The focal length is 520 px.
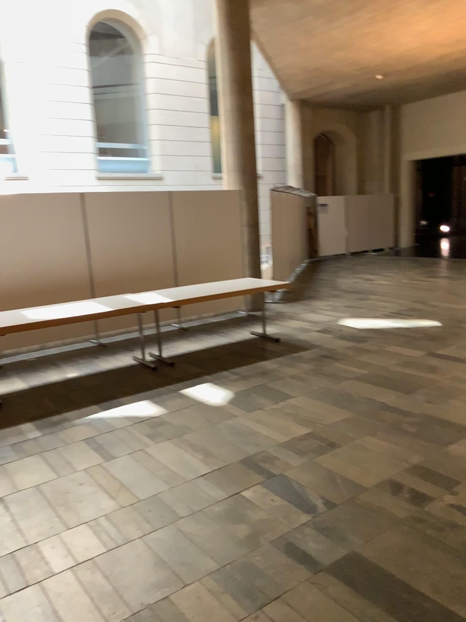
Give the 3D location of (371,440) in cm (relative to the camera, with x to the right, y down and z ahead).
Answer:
(94, 91, 348)

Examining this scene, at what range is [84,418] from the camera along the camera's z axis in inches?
165

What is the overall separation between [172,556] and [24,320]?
291cm

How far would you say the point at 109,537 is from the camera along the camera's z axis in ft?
8.50

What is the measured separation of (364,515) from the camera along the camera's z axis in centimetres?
264

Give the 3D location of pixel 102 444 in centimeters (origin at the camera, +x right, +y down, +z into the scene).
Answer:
(-93, 100, 367)

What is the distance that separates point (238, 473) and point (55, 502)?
1064mm

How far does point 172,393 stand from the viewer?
4.68 meters

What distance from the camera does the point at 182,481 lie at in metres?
3.10

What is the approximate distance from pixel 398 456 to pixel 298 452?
62 centimetres

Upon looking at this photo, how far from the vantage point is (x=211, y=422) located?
395cm

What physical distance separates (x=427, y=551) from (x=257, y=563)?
2.54 ft

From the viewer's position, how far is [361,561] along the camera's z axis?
2.30 m

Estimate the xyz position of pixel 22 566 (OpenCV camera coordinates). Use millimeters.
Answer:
(-980, 1220, 2406)

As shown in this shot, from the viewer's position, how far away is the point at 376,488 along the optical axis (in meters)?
2.88

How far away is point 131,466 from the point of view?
3320 mm
